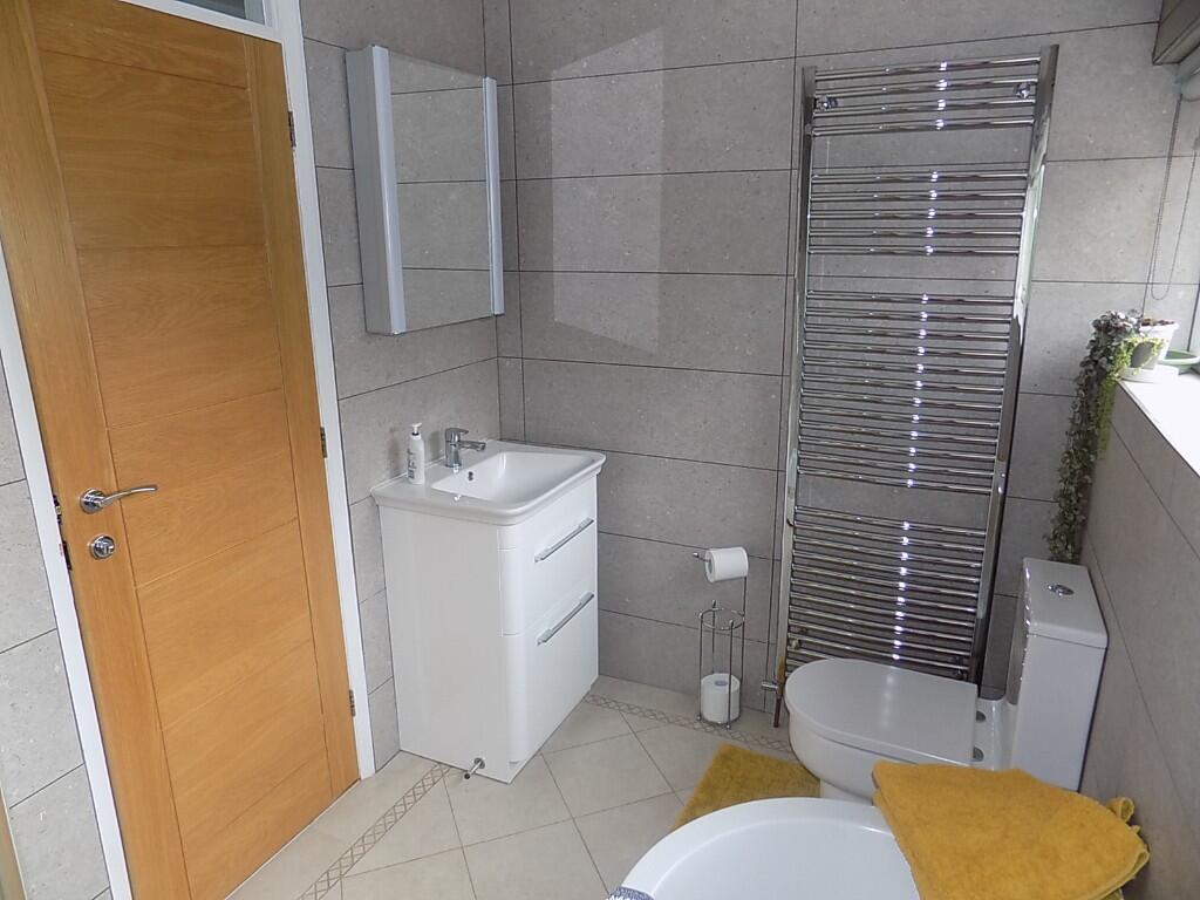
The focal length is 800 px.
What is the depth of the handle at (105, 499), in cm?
155.7
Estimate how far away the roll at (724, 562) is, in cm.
249.7
